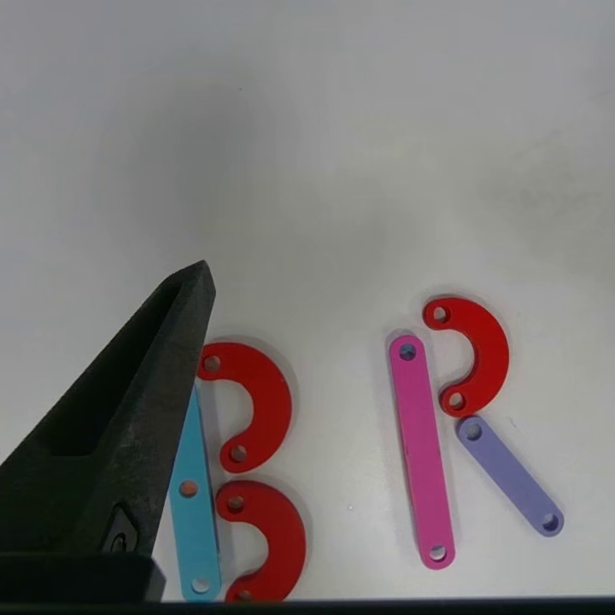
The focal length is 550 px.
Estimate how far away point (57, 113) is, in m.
0.30
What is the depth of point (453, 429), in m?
0.32
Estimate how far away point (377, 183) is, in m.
0.32
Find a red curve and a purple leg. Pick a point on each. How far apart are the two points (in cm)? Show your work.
Red curve: pixel (483, 354), depth ≈ 31.7 cm
Purple leg: pixel (511, 475), depth ≈ 31.8 cm
Difference across the image ≈ 7.2 cm
Depth difference = 31.8 − 31.7 = 0.1 cm
Total distance = √(difference across the image² + depth difference²) = √(7.2² + 0.1²) = 7.2 cm
